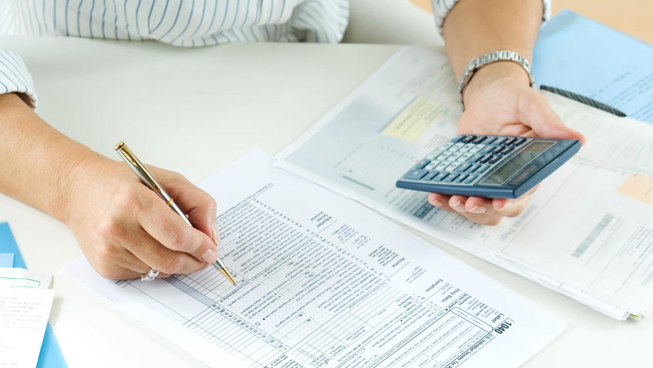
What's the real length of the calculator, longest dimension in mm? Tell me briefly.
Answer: That's around 140 millimeters.
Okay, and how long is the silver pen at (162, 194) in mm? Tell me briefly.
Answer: About 130 millimeters, I think.
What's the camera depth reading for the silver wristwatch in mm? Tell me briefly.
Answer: I'd say 857 millimeters.
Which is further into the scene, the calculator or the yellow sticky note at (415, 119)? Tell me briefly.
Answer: The yellow sticky note, it's more distant.
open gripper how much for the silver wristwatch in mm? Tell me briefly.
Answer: That'd be about 60 millimeters.
